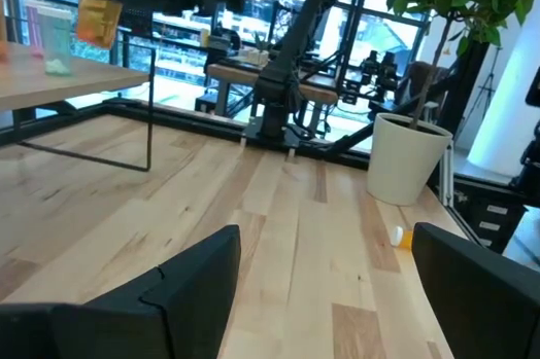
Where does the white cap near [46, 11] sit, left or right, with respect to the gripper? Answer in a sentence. In the photo, the white cap near [46, 11] is found to the left of the gripper.
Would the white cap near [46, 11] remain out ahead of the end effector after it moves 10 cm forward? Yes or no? Yes
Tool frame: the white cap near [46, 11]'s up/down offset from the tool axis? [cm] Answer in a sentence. In the tool frame, the up-or-down offset from the tool line to the white cap near [46, 11] is 10.0 cm up.
